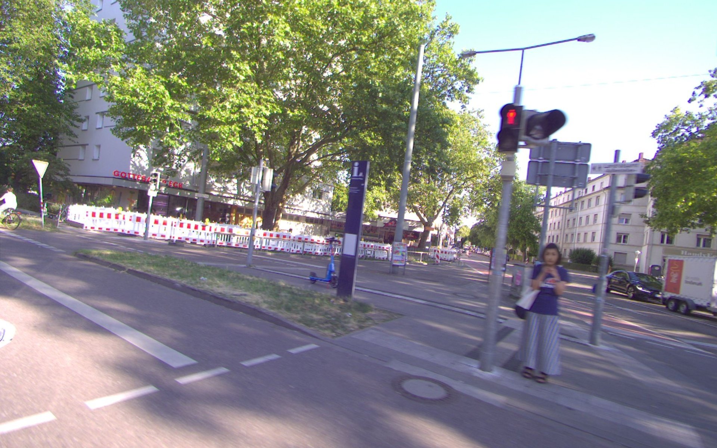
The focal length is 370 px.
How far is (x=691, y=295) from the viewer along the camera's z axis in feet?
48.7

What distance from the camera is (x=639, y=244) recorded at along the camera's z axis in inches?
2234

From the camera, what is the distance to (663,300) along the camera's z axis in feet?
54.3

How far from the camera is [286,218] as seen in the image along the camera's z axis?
4468 centimetres

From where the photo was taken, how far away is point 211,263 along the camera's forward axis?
1273cm

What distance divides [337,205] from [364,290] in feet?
212

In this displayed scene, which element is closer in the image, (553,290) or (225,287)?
(553,290)

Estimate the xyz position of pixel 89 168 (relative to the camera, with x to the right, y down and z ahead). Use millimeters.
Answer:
(-24929, -5808, 33946)

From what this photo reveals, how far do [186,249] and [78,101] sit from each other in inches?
1202

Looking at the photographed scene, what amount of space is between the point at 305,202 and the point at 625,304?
35.7 meters

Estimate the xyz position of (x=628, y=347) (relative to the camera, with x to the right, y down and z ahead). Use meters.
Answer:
(5.36, 2.18, 7.37)

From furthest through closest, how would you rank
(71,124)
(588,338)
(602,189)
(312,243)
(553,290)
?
(602,189) → (71,124) → (312,243) → (588,338) → (553,290)

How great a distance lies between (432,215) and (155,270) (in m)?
31.7

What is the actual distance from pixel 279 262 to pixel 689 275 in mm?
17130

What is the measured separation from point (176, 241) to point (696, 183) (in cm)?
3076

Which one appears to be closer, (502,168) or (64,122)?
(502,168)

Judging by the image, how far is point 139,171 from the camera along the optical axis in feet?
99.0

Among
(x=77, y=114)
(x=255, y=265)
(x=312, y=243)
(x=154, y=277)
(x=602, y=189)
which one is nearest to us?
(x=154, y=277)

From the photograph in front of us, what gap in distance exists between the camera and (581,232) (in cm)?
6933

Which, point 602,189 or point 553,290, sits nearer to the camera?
point 553,290

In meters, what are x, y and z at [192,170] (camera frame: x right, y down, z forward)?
(-15.43, -5.64, 33.95)

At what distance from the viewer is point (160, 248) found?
16.6 m

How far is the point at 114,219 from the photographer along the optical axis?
1841 centimetres
